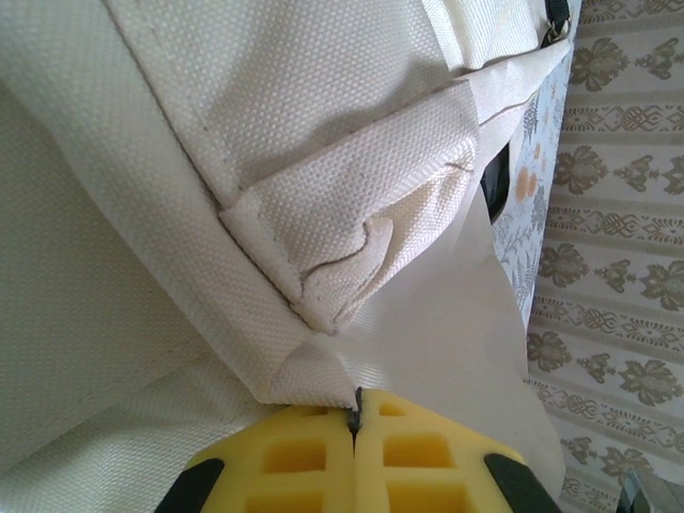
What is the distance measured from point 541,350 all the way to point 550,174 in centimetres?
28.0

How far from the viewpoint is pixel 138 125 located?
66 millimetres

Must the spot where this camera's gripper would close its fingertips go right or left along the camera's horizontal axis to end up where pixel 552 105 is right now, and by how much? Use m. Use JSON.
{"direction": "right", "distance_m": 0.247}

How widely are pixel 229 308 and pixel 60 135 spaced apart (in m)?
0.037

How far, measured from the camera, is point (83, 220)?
73 mm

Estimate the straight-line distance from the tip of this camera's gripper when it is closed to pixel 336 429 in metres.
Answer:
0.023

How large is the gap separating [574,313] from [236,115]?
66.0 cm

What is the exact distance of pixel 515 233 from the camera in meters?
0.480

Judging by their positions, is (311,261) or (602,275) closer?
(311,261)

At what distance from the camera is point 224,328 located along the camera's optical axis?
7.5 centimetres

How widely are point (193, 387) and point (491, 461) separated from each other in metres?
0.062

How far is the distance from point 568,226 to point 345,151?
24.10 inches

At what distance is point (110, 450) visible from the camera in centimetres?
8.4

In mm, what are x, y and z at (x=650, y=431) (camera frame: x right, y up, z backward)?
(428, -245, -579)

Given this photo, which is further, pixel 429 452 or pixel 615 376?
pixel 615 376

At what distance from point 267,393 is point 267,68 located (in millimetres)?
61

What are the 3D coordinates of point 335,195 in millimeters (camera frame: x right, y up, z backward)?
(-2, 13, -86)

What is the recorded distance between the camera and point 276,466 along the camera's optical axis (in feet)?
0.224

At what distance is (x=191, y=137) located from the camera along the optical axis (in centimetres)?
7.3

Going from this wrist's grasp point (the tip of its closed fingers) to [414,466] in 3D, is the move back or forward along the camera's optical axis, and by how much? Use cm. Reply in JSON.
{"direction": "back", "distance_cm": 2.3}

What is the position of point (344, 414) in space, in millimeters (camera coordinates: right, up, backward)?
(0, -29, -76)

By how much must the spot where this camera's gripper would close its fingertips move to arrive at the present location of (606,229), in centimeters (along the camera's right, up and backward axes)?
(36.1, 7.3, -48.1)

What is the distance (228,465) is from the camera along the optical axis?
0.201 feet

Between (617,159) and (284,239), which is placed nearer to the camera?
(284,239)

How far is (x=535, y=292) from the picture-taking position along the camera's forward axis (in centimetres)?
65.0
